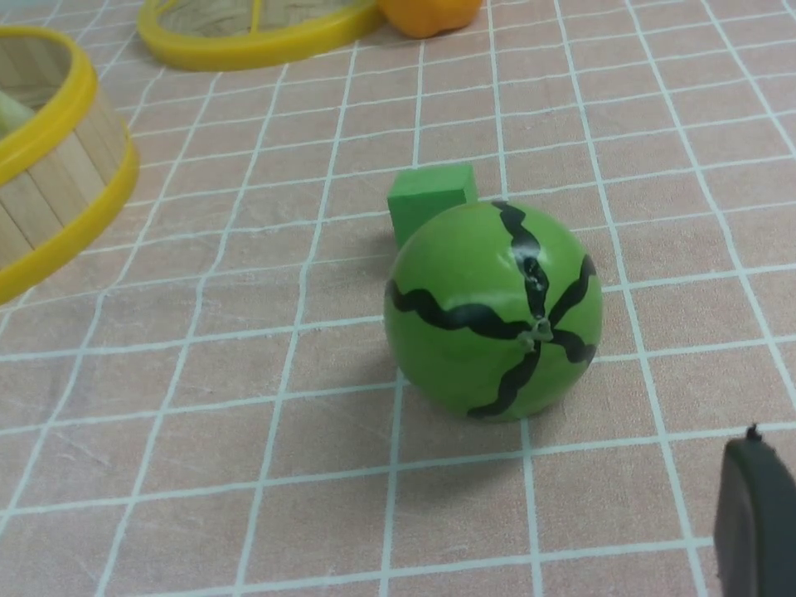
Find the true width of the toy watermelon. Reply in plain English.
Just about 73 millimeters.

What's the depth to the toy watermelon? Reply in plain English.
That's 232 millimeters.

